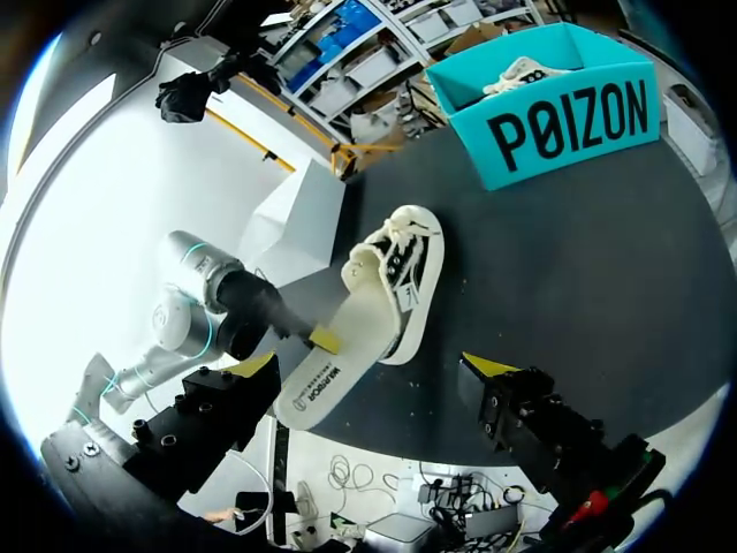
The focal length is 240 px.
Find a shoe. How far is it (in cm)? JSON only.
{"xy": [405, 250], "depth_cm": 32.6}
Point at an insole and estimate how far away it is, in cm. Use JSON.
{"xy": [324, 379], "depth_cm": 26.4}
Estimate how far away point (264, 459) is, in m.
1.321
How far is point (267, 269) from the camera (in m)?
0.603
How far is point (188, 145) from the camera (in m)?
1.310
